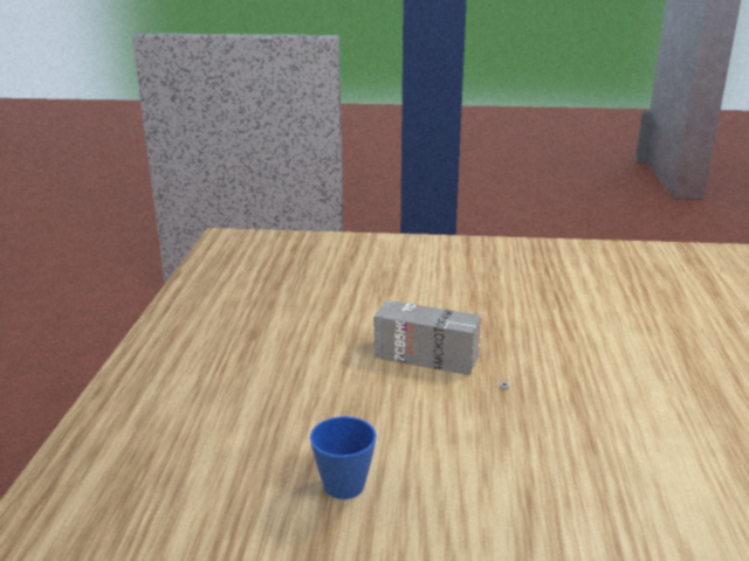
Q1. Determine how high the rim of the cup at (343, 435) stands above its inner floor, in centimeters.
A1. 5.4

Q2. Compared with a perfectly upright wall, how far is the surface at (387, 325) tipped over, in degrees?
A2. 1

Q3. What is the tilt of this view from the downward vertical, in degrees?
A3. 64

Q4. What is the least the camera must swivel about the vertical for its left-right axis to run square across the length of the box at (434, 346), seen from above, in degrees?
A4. 70

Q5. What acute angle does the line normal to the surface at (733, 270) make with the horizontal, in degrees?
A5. 90

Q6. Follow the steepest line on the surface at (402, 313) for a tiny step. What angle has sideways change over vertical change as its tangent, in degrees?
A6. 90

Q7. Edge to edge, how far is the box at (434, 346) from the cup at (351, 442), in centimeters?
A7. 19.9

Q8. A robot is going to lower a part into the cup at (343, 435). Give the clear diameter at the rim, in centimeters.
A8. 5.6

